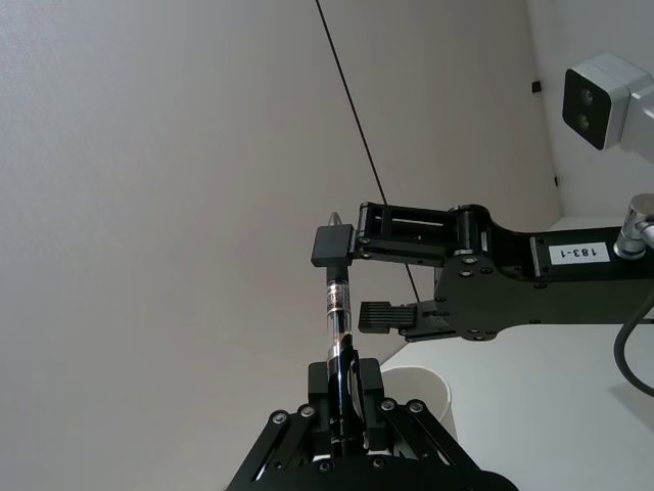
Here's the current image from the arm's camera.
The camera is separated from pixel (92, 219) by 36.1 cm.
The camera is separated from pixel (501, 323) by 20.8 cm.
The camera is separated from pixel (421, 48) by 56.3 cm.
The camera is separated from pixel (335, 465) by 11.2 cm.
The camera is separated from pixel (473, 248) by 16.5 cm.
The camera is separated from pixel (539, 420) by 40.4 cm.
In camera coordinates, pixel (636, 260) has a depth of 16.5 cm.
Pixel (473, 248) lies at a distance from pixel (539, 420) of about 33.6 cm.
